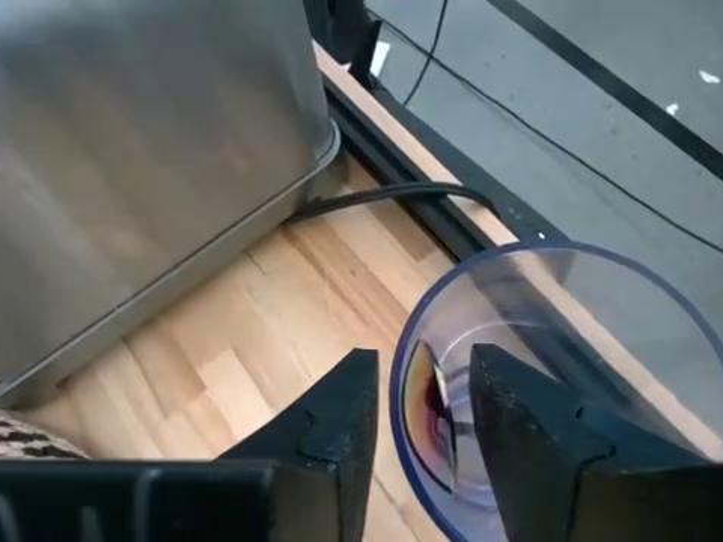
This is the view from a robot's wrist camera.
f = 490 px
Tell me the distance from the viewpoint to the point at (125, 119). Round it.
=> It's roughly 19 cm from the lens.
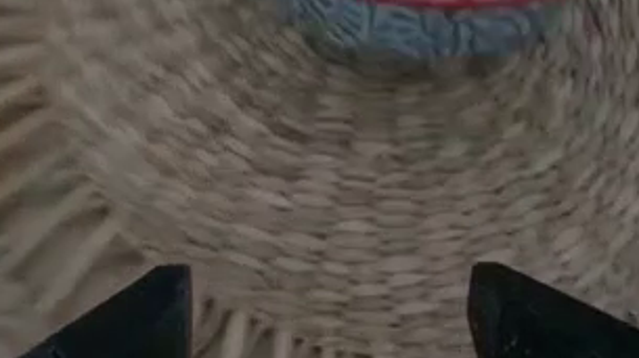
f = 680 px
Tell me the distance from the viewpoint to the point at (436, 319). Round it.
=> It's roughly 19 cm from the lens.
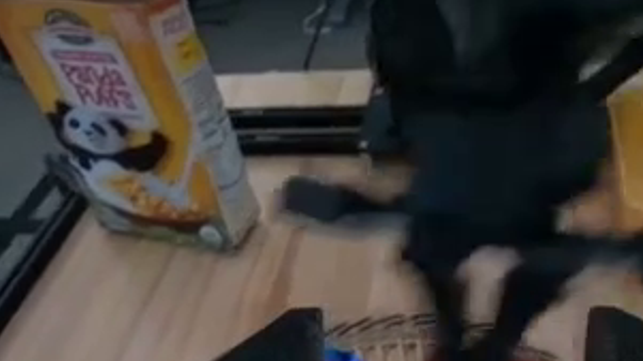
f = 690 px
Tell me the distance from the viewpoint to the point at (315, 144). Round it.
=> It's roughly 82 cm from the lens.
